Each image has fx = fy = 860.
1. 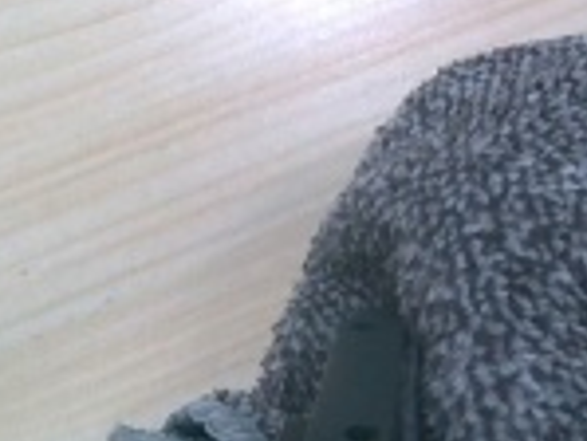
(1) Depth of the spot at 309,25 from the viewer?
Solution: approx. 194 mm
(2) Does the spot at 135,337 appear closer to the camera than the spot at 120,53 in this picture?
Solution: yes
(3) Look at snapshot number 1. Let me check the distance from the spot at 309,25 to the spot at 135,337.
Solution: approx. 80 mm
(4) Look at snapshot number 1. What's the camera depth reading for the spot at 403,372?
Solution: approx. 81 mm
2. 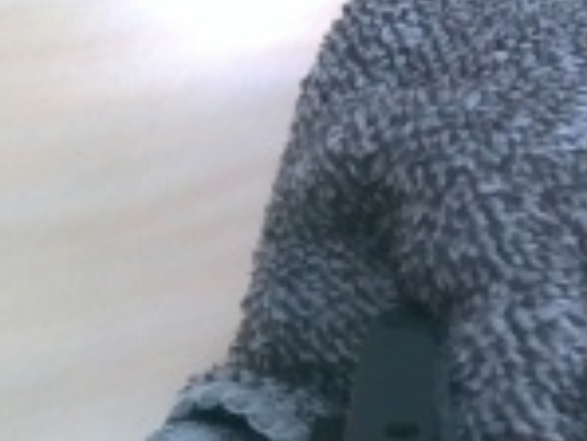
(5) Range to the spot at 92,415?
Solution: approx. 166 mm
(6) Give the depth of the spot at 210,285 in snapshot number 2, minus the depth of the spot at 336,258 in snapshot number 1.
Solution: 79 mm
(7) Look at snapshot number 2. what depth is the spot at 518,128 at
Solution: approx. 87 mm
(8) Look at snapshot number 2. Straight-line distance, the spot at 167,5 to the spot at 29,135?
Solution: approx. 54 mm
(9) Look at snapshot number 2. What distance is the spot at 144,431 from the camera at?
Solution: approx. 165 mm
